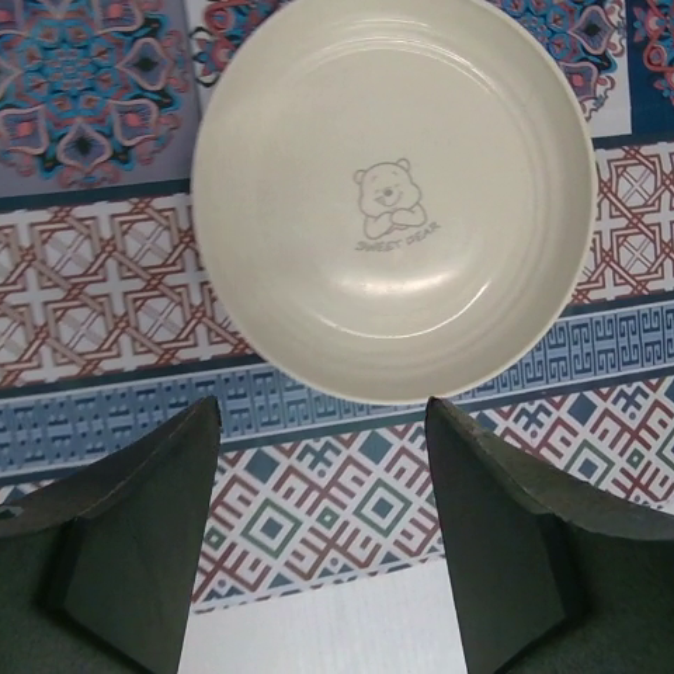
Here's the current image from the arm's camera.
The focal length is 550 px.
| lateral correction for the plate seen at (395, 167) | Right. |
| approach-axis distance from the gripper tips to the plate | 16.9 cm. |
